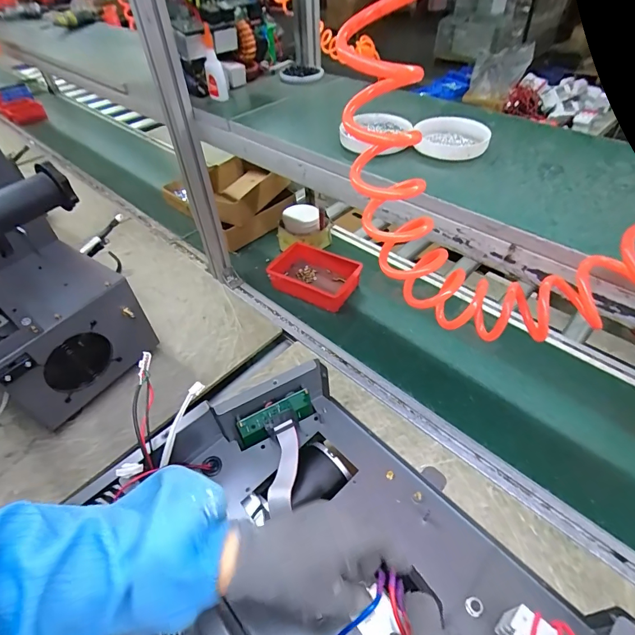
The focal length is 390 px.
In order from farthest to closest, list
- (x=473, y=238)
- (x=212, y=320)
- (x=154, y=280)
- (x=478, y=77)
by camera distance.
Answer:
(x=478, y=77), (x=154, y=280), (x=212, y=320), (x=473, y=238)

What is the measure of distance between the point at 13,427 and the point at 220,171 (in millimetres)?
840

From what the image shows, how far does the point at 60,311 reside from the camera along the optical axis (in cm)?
61.7

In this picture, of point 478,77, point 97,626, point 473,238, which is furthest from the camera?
point 478,77

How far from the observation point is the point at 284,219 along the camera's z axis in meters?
1.014

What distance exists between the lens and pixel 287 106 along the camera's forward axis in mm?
758

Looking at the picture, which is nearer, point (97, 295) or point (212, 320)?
point (97, 295)

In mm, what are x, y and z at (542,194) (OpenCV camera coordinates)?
(266, -145, 458)

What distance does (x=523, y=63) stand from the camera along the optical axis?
5.338 ft

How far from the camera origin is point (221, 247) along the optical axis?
1.080m

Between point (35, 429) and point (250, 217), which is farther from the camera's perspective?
point (250, 217)

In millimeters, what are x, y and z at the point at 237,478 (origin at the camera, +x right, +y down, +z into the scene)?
(-102, 204, 490)

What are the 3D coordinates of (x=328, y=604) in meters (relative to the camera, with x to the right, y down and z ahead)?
(0.008, 0.219, 0.295)

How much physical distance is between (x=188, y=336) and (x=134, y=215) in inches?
22.35

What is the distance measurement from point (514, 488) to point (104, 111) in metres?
2.243

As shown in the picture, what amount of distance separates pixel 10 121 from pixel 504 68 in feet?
7.014

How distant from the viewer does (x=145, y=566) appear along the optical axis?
267 millimetres

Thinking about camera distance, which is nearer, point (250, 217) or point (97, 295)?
point (97, 295)

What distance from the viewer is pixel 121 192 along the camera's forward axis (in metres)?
1.420

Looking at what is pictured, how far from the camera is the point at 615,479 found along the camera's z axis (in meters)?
0.598

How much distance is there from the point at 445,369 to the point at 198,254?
697mm

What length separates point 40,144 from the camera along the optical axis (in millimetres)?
1569

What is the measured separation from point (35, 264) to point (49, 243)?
6.2cm
